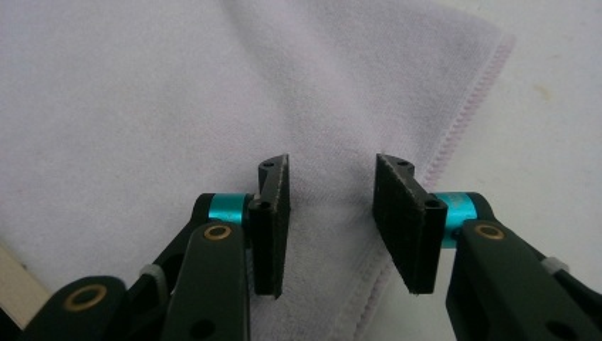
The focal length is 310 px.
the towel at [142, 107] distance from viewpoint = 0.126 metres
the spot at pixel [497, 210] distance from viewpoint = 0.119 metres
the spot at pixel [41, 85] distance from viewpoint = 0.140 metres
